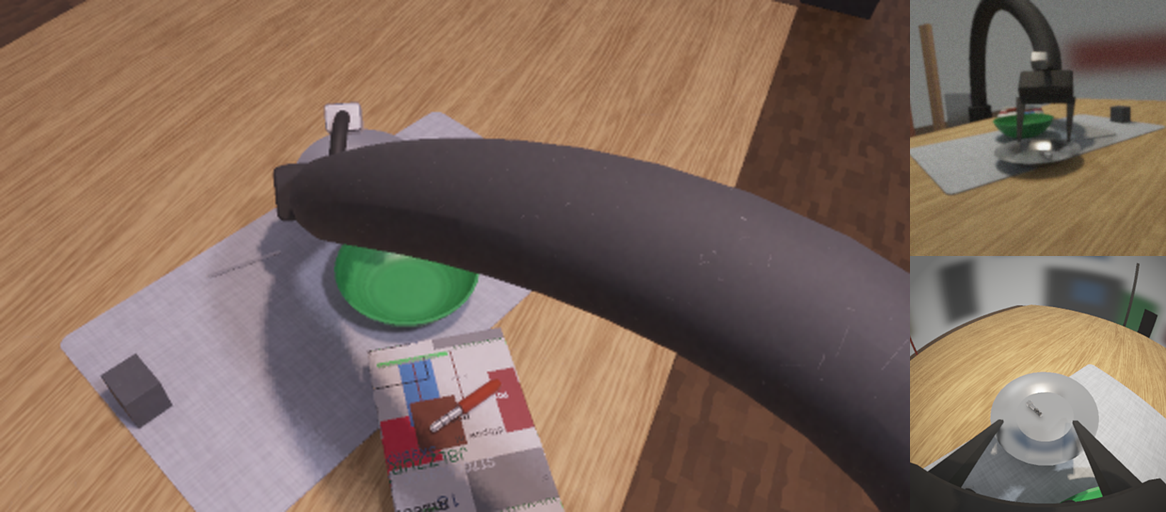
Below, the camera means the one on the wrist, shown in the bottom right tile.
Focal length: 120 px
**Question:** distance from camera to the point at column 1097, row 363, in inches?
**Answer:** Roughly 10.3in from the viewpoint.

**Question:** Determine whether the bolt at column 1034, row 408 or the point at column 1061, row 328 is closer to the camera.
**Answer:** The bolt at column 1034, row 408.

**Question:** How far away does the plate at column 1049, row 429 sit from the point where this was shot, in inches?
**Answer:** Roughly 6.0in from the viewpoint.

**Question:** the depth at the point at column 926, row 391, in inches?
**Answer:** Somewhere near 8.1in.

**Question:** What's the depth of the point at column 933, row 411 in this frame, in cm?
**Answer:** Estimated at 17.2cm.

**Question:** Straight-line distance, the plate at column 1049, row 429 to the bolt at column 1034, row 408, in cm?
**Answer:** Looks like 3.4cm.

